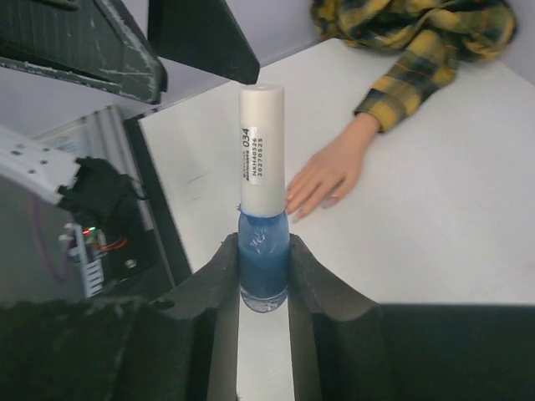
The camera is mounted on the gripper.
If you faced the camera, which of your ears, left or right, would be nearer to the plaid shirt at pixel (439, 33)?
left

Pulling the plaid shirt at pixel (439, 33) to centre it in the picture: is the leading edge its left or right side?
left

